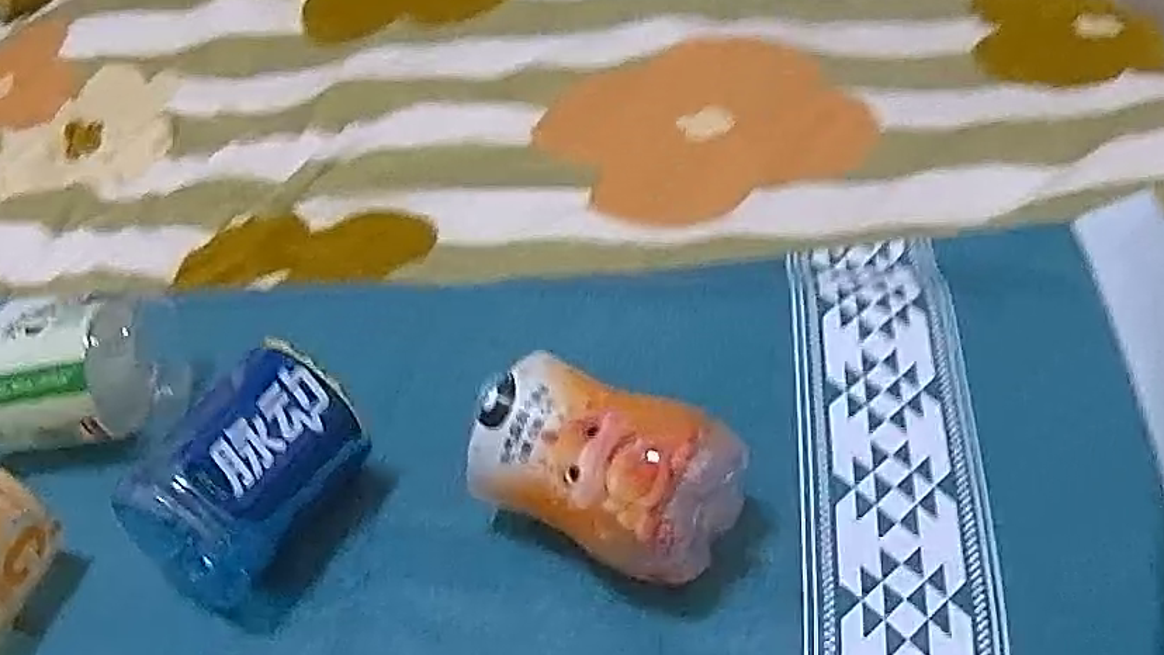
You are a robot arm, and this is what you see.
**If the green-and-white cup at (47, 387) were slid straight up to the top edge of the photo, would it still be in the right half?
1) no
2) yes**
1

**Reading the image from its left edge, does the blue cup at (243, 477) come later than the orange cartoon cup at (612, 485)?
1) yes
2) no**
2

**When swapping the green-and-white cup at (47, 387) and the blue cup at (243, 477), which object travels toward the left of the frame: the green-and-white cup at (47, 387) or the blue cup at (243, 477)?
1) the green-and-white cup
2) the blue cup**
2

